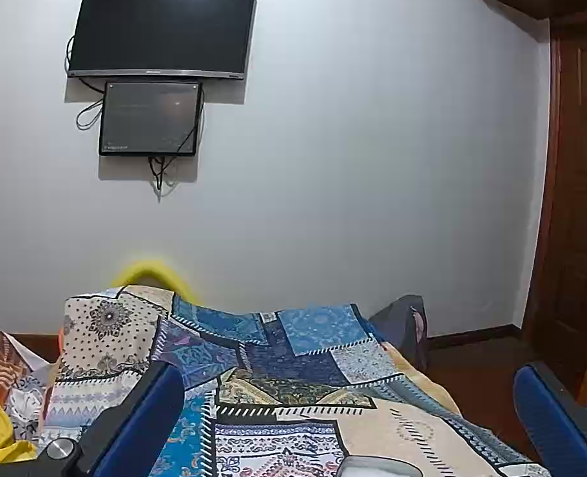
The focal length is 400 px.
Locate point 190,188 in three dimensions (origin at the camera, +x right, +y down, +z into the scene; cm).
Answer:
(-42.2, -20.3, 157.1)

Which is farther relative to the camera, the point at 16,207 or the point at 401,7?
the point at 401,7

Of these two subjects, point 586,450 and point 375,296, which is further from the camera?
point 375,296

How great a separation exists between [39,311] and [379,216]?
1616mm

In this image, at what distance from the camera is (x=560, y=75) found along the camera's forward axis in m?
1.767

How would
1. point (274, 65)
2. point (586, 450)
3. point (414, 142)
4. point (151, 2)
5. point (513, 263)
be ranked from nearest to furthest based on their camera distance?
1. point (586, 450)
2. point (151, 2)
3. point (274, 65)
4. point (414, 142)
5. point (513, 263)

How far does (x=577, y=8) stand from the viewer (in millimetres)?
1500

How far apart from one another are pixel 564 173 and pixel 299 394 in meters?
2.019

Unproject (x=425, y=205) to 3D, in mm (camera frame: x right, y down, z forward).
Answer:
(641, -166, 1858)

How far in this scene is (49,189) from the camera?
55.50 inches

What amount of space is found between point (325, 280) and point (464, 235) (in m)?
0.805

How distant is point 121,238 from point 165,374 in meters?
1.579

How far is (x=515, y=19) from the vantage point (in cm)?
180.9

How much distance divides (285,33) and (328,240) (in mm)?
937

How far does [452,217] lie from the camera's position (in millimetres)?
1914

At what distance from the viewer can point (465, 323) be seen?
2081 mm

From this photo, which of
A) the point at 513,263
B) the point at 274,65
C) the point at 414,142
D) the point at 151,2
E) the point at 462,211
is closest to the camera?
the point at 151,2

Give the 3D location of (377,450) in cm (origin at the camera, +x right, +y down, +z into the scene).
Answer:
(10.3, 27.9, 46.0)

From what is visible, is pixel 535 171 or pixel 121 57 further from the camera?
pixel 535 171

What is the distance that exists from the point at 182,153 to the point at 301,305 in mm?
846

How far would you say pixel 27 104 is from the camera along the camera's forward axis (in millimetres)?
1314

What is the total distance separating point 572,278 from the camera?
173.4cm

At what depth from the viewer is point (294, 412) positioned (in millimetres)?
522
